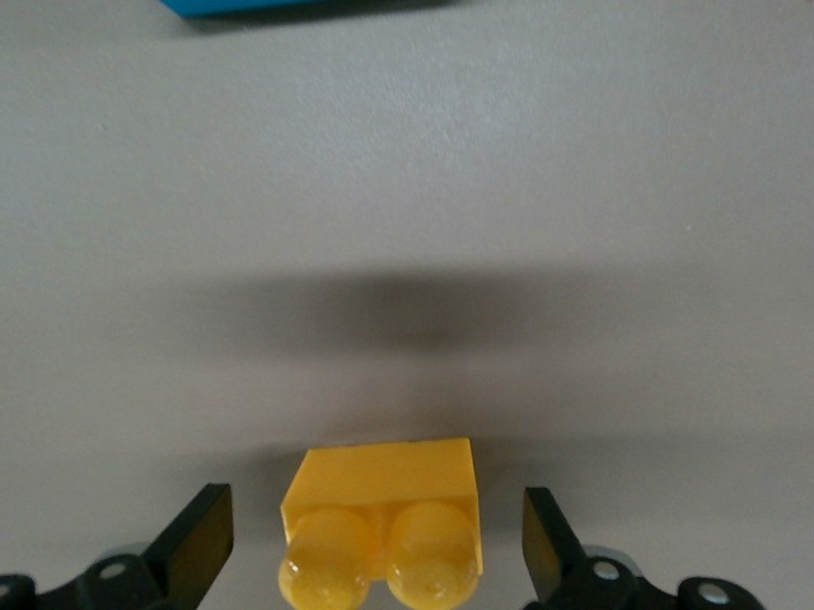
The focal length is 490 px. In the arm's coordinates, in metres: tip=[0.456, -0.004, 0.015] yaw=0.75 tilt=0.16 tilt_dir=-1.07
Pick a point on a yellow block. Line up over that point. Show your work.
Yellow block: at (383, 515)
Spot straight below the gripper: (380, 496)
Offset right in the picture ≈ 0.001 m
Offset up in the picture ≈ 0.001 m
Picture right, in the arm's axes = (cos(yaw), sin(yaw)) = (cos(0.75), sin(0.75)) = (0.732, 0.682)
Picture up, in the arm's axes = (-sin(yaw), cos(yaw)) = (-0.682, 0.732)
Move = offset right × picture right + offset up × picture up = 0.001 × (0.732, 0.682) + 0.001 × (-0.682, 0.732) = (0.000, 0.001) m
Goal = tip + move = (0.456, -0.004) + (0.000, 0.001) = (0.456, -0.003) m
Length of the move = √(0.000² + 0.001²) = 0.001 m
Lined up already (within 0.02 m)? 0.001 < 0.02, so yes
